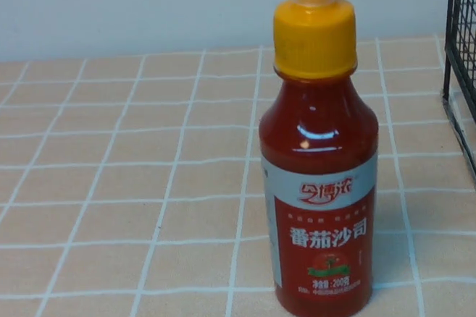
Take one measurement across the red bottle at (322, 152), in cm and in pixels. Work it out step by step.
Physical size ≈ 4.7 cm
Edges: (261, 152), (377, 152)
Apparent size = 377 − 261 = 116 px
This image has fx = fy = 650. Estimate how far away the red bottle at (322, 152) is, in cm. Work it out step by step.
Distance from the camera = focal length × physical size ÷ apparent size = 650 × 4.7 ÷ 116 = 26.3 cm
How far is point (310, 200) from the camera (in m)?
0.27
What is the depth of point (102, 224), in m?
0.38
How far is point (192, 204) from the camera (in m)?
0.40
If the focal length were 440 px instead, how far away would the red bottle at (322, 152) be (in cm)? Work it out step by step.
Distance from the camera = focal length × physical size ÷ apparent size = 440 × 4.7 ÷ 116 = 17.8 cm
